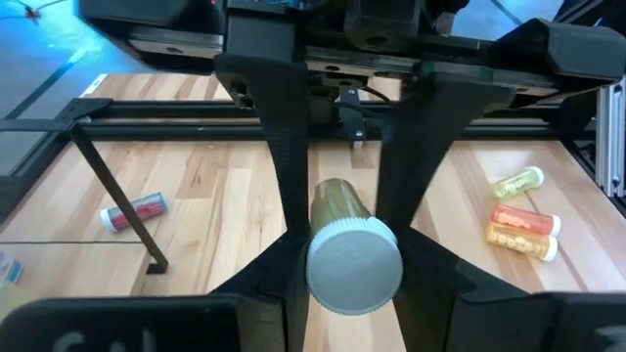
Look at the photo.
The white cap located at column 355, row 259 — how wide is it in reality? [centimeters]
Maybe 2.5 cm.

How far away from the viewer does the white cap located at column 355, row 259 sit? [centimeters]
The white cap located at column 355, row 259 sits about 8.2 cm away.

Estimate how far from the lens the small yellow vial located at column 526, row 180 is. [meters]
Roughly 0.394 m from the viewpoint.

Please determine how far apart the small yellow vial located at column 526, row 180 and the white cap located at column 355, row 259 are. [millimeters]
Estimated: 402 mm.

